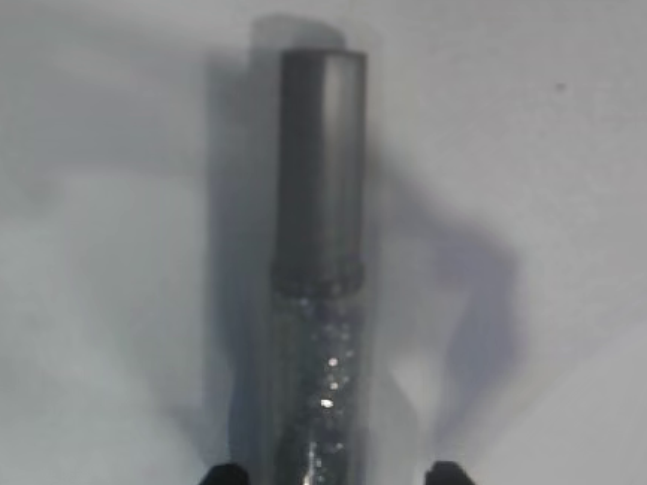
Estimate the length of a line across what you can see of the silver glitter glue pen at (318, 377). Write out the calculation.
Physical size: about 1.4 cm
Opposite edges: (271, 376), (361, 378)
Size in pixels = sqrt((361 - 271)^2 + (378 - 376)^2) = 90 px
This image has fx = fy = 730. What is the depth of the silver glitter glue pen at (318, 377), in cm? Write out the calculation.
Distance = focal length * physical size / size in pixels = 730 * 1.4 / 90 = 11.4 cm
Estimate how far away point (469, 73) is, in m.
0.105
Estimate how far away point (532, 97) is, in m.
0.108
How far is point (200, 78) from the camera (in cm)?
10.2
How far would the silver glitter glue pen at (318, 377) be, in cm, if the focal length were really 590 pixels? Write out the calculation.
Distance = focal length * physical size / size in pixels = 590 * 1.4 / 90 = 9.2 cm
